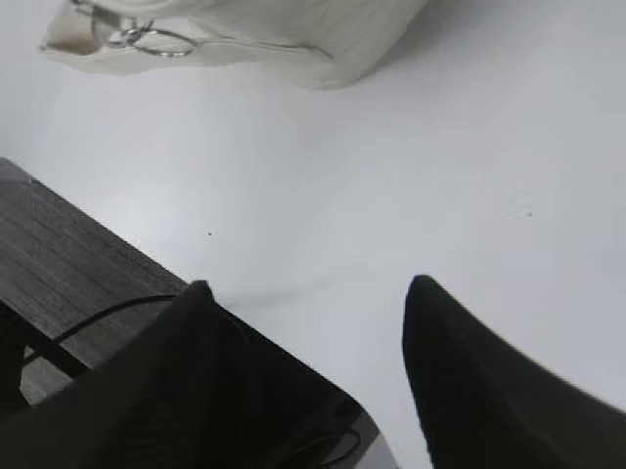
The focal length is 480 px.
I want to know how far the surface at x=460, y=125 is from the camera. I need it in m. Reply in plain English.
Roughly 0.208 m from the viewpoint.
Determine the distance from the surface at x=575, y=381 to the surface at x=305, y=152. I need it in m. Reply in plain English.
~0.152 m
Work out whether the surface at x=411, y=359 or the surface at x=472, y=230 is the more distant one. Reply in plain English.
The surface at x=472, y=230 is more distant.
distance from the surface at x=460, y=125 to the surface at x=472, y=230 in m? Reply in plain English.
Best guess: 0.045 m.
how far between the surface at x=597, y=84 and the surface at x=411, y=359
I need it in m. Reply in plain English.
Approximately 0.142 m.
